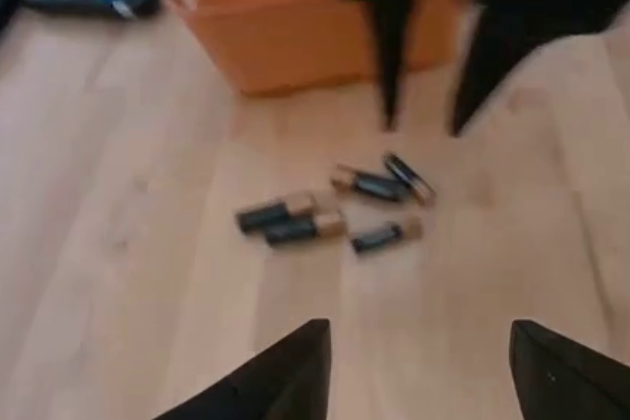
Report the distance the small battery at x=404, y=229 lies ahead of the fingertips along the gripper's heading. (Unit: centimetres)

about 18.0 cm

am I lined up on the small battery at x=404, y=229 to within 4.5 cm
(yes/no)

yes

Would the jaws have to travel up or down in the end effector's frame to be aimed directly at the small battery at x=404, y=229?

down

